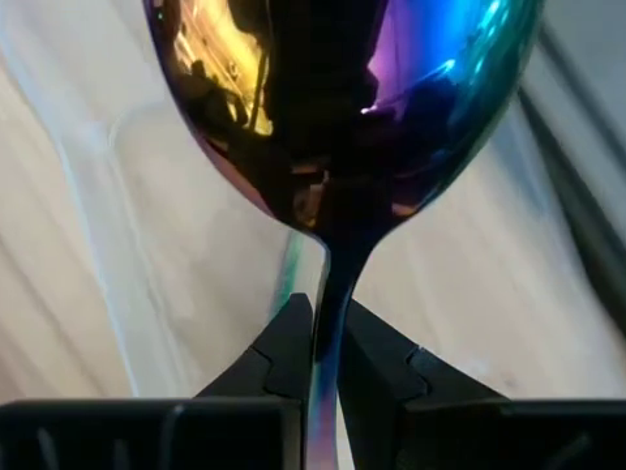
the spot at pixel 506,353 or the spot at pixel 73,345 in front - the spot at pixel 73,345
shallower of the spot at pixel 210,255 and the spot at pixel 562,204 - the spot at pixel 210,255
the spot at pixel 454,276 z distance from camera - 8 in
direct distance the spot at pixel 454,276–the spot at pixel 73,345 - 7 in
